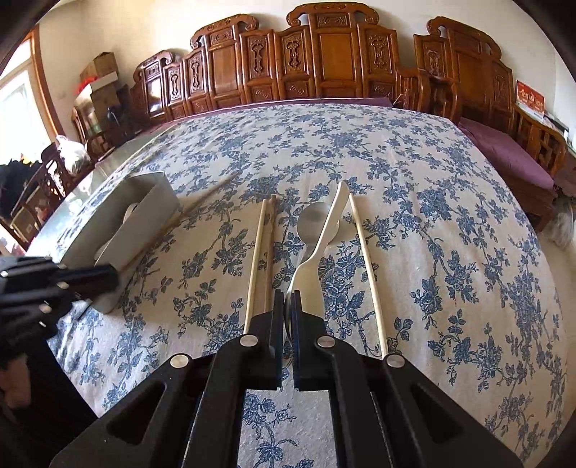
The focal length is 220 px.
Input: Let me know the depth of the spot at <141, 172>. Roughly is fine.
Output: 17 inches
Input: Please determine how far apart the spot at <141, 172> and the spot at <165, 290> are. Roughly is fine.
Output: 16 inches
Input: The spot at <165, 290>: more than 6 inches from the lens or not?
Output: yes
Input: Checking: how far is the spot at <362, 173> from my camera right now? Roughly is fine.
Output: 11 inches
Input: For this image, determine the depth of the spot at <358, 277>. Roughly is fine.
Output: 7 inches
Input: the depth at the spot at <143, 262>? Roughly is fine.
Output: 9 inches
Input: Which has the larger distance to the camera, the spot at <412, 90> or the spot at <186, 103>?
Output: the spot at <186, 103>
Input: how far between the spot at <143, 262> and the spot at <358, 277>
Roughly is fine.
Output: 10 inches
